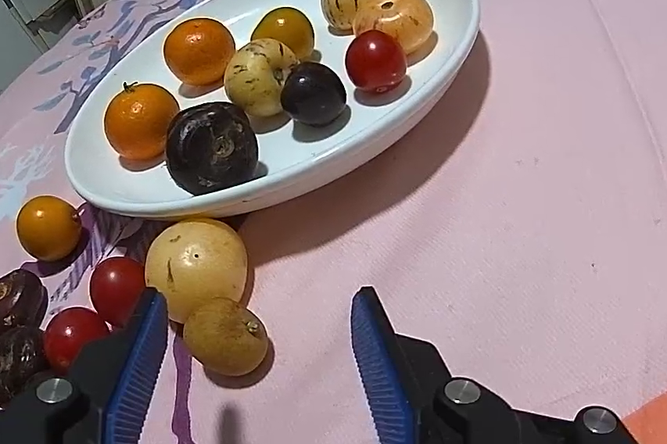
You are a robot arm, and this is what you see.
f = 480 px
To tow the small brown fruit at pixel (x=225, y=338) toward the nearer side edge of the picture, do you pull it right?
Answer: no
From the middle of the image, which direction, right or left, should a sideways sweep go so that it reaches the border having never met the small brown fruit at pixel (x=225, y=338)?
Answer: right
